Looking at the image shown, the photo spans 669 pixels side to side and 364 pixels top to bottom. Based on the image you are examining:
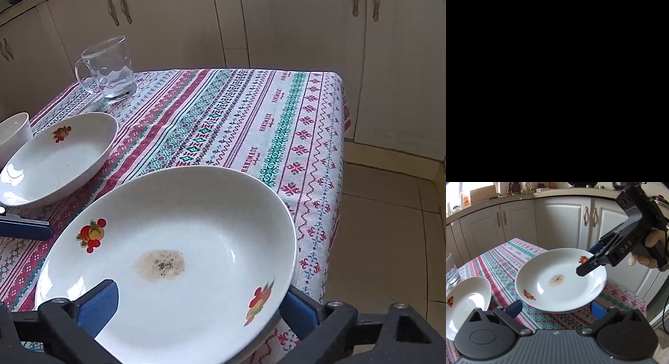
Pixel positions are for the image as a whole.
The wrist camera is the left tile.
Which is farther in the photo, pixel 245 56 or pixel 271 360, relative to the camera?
pixel 245 56

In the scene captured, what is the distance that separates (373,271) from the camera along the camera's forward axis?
2.511 feet

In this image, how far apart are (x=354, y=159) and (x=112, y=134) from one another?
966 millimetres

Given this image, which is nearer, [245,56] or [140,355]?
[140,355]

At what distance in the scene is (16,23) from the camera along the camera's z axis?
105.5 centimetres

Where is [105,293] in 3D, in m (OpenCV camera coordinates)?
(-0.049, 0.045, 0.110)

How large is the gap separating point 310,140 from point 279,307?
0.23m

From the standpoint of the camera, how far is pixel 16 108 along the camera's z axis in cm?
154.4

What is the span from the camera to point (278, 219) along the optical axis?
171mm

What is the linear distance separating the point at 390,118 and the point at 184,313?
3.289ft

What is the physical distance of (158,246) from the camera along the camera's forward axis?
204 millimetres

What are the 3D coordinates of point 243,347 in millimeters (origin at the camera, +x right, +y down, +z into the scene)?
(10, 72, 116)

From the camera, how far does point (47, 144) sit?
38.5 centimetres

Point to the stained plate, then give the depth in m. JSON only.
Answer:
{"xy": [178, 263], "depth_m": 0.190}

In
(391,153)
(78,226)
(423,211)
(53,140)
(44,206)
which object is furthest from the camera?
(391,153)

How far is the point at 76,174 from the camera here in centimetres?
34.0

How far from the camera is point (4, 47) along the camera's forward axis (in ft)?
3.90

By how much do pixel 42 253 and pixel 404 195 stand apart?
109.3 cm
